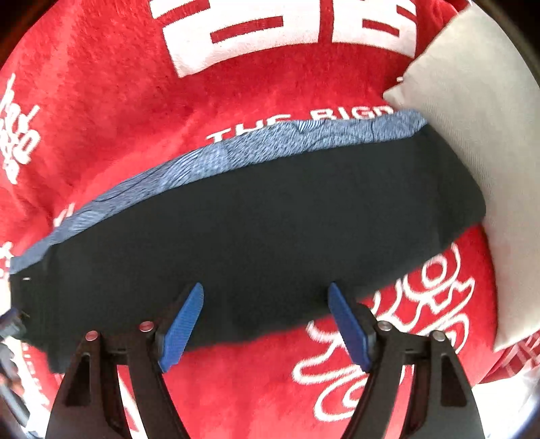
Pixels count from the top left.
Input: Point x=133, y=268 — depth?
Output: It's about 15 centimeters away.
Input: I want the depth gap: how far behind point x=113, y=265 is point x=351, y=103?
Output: Just about 4 centimeters.
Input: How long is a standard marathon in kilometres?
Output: About 42.2 kilometres
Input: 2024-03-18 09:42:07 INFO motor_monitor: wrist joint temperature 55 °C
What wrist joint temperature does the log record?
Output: 55 °C
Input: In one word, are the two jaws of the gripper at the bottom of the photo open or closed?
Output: Open
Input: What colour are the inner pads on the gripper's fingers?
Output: The inner pads on the gripper's fingers are blue.
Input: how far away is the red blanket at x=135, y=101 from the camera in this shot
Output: Roughly 16 centimeters from the viewpoint.
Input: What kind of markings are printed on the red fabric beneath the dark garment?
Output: White lettering and line drawings
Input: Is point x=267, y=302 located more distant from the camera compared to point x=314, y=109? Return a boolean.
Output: false
